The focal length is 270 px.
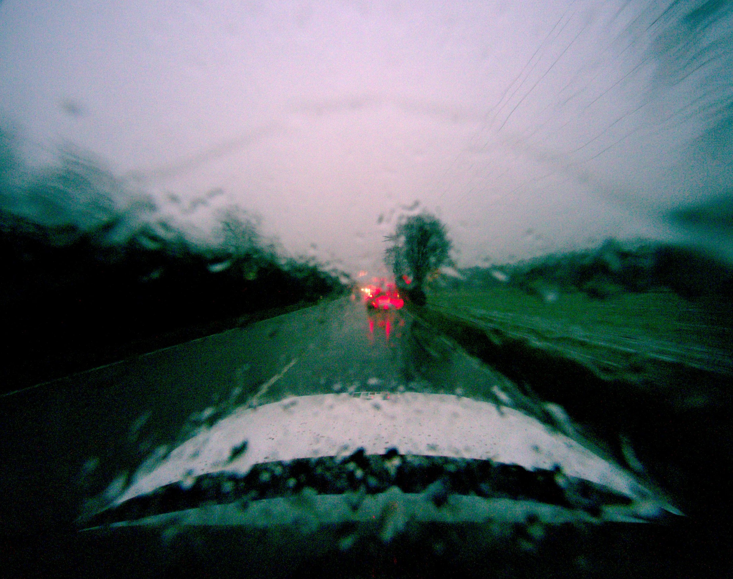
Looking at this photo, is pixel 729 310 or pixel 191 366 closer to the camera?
pixel 729 310

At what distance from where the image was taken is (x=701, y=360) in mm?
3793

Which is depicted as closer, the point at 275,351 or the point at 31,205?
the point at 275,351

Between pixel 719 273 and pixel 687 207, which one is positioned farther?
pixel 687 207

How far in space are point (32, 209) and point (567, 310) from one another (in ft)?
143

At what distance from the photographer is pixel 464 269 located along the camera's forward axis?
15.1m

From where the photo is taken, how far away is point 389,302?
18.5 metres

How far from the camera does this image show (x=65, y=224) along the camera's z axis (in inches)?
369

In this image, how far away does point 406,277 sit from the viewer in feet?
51.4

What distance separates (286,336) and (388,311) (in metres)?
10.1

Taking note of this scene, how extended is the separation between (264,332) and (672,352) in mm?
10202

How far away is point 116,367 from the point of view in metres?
5.68

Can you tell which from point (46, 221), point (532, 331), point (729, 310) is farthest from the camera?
point (532, 331)

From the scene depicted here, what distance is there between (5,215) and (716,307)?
15629 millimetres

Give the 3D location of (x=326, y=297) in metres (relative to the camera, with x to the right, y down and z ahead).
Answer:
(-5.51, 1.11, 33.13)

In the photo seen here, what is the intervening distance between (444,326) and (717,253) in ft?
24.8

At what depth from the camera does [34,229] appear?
8.36 m

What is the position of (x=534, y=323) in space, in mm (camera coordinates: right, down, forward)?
(13672, 2913, 22968)

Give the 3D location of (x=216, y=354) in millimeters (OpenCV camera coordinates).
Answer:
(-3750, 1595, 6621)

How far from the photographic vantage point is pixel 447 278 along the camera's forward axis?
1529cm

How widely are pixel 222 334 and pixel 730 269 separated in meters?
11.8

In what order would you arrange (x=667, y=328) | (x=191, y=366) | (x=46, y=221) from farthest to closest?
(x=46, y=221), (x=191, y=366), (x=667, y=328)

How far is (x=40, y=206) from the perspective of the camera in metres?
8.66
